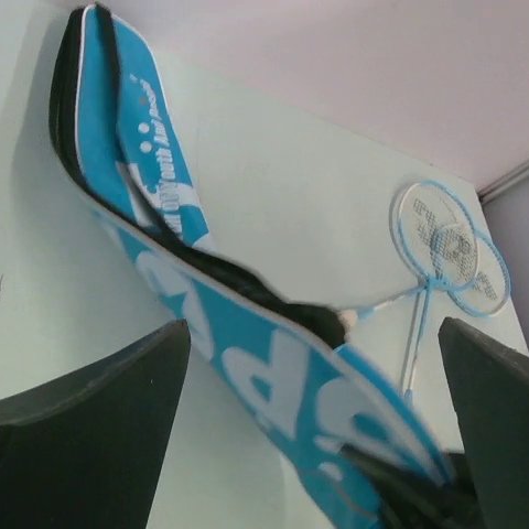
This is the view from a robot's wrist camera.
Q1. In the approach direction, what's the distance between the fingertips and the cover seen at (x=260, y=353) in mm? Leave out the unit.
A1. 69

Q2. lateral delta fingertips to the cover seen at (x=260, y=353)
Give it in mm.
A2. 40 to the left

